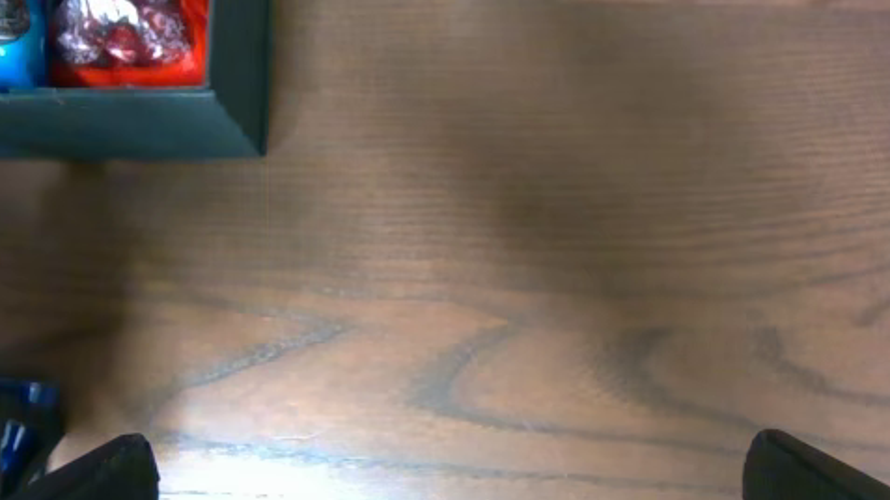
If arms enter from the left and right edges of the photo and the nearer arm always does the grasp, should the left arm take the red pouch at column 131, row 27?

yes

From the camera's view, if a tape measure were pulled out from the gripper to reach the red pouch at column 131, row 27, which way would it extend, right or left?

left

